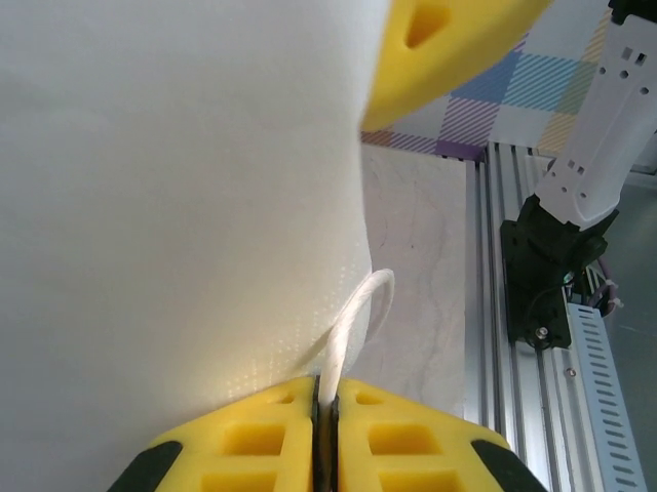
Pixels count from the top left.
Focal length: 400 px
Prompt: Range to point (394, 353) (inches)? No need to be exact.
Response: 18

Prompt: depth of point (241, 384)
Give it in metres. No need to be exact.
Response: 0.09

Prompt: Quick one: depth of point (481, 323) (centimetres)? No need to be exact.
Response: 49

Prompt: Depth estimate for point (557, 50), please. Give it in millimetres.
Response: 614

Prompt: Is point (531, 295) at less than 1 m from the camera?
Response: Yes.

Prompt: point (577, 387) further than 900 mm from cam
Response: No.

